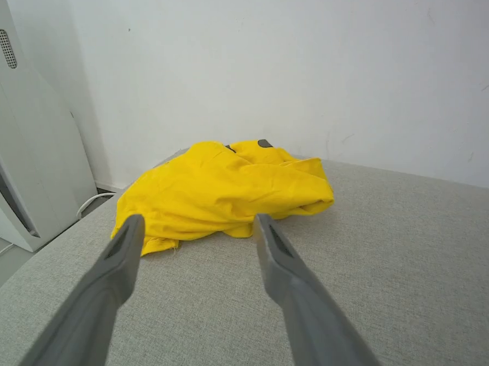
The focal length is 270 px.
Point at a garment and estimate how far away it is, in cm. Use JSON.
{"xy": [199, 196], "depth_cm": 27.8}
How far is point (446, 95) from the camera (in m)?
0.48
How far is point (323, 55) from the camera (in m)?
0.54
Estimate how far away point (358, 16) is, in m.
0.48
